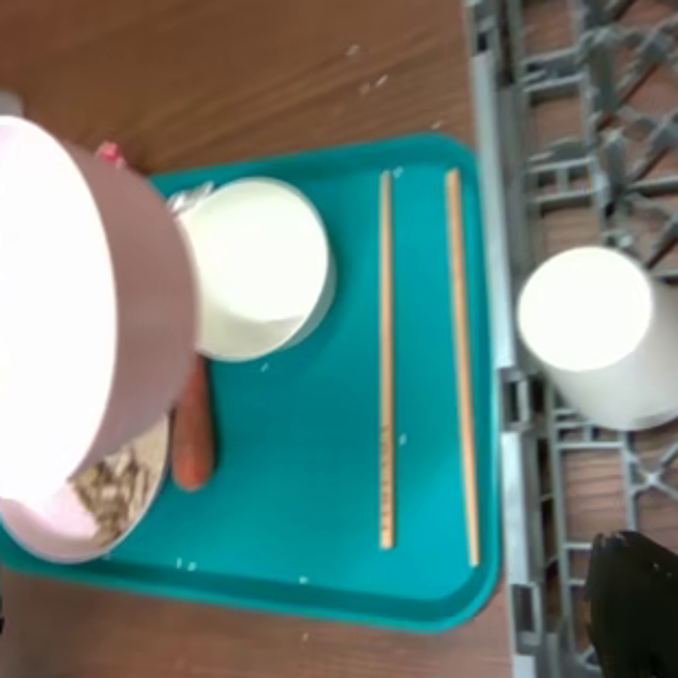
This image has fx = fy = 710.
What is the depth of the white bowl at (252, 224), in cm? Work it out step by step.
Physical size ~ 11.6 cm
Edges: (247, 180), (272, 351)
Apparent size = sqrt((272 - 247)**2 + (351 - 180)**2) = 173 px
Distance = focal length * physical size / apparent size = 710 * 11.6 / 173 = 47.6 cm
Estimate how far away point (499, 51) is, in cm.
38.1
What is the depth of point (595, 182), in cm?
40.6
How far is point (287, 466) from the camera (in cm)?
47.5
